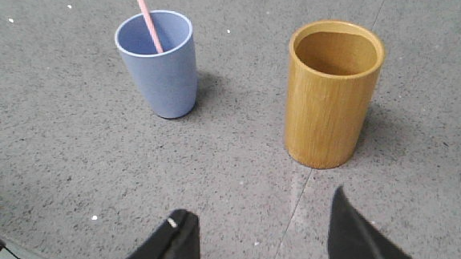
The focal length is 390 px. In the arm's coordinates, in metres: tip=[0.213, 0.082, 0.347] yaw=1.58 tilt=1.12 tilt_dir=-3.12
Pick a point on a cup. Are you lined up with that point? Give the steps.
Cup: at (159, 62)
Going straight down, the gripper lands: below the image
Error right in the image ≈ -0.102 m
Error up in the image ≈ 0.258 m
Image right, in the arm's axes = (cos(yaw), sin(yaw)) = (cos(1.58), sin(1.58)) = (-0.009, 1.000)
Image up, in the arm's axes = (-sin(yaw), cos(yaw)) = (-1.000, -0.009)
Move = error right × image right + error up × image up = -0.102 × (-0.009, 1.000) + 0.258 × (-1.000, -0.009) = (-0.257, -0.104) m
Goal = tip + move = (0.213, 0.082) + (-0.257, -0.104) = (-0.044, -0.022) m
Length of the move = √((-0.257)² + (-0.104)²) = 0.277 m
Lined up (within 0.02 m)? 0.277 ≥ 0.02, so no
